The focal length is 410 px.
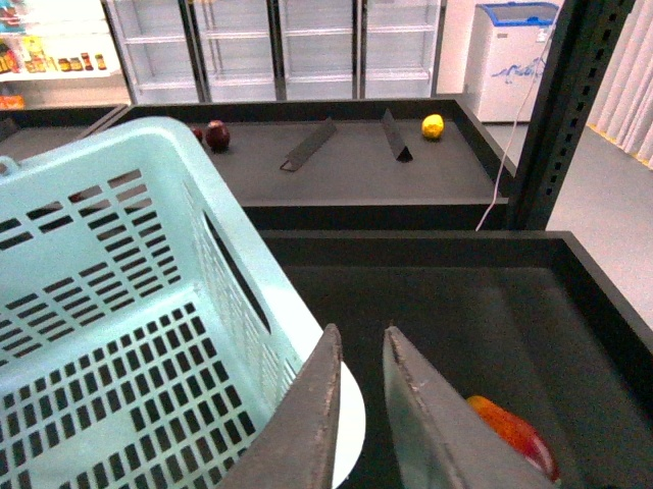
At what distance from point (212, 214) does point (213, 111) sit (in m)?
1.329

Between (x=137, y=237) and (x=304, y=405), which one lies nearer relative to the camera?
(x=304, y=405)

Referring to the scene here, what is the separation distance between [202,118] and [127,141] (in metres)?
1.255

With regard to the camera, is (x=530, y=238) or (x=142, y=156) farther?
(x=530, y=238)

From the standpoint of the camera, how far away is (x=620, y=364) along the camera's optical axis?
0.589 m

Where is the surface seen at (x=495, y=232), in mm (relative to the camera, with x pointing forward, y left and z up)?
(775, -323, 32)

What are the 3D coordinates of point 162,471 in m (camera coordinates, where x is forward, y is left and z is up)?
(0.332, 0.135, -0.184)

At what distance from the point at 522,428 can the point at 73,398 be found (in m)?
0.477

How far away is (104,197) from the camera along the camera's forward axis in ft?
1.041

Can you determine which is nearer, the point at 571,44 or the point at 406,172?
the point at 571,44

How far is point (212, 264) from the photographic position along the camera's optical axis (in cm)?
33.4

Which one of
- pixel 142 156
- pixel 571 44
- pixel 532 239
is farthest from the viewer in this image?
pixel 532 239

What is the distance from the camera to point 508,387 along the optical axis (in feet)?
1.882

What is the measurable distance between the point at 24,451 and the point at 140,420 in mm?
93

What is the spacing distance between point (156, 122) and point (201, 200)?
0.089 metres

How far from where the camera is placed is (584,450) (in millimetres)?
497

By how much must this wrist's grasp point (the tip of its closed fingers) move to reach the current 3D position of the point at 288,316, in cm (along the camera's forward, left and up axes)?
(10.8, 2.8, -1.2)

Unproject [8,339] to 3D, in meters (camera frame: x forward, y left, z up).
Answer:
(0.349, 0.276, -0.079)

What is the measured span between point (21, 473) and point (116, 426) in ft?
0.245

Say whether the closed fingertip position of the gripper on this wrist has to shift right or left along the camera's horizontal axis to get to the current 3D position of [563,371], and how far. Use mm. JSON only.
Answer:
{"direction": "right", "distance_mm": 342}

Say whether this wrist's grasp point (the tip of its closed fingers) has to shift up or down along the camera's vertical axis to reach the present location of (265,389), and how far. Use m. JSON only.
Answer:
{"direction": "down", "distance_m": 0.093}

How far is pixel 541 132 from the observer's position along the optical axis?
69.1cm

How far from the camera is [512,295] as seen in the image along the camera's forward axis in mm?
729

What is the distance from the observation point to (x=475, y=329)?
0.665 meters

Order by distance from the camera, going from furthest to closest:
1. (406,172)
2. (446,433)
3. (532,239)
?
1. (406,172)
2. (532,239)
3. (446,433)

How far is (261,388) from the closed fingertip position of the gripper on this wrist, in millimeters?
276

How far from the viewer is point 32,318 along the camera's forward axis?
351 mm
